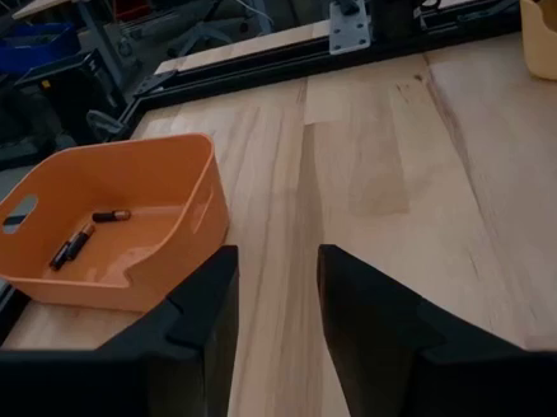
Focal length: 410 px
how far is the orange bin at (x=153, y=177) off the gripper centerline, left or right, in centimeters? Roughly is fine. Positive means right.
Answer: -9
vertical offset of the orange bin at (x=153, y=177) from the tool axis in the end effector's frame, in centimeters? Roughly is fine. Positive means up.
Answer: -7
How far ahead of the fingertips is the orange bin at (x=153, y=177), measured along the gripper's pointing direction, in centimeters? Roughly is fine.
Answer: 29
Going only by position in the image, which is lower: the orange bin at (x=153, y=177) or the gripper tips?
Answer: the gripper tips
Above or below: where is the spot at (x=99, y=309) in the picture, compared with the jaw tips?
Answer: below
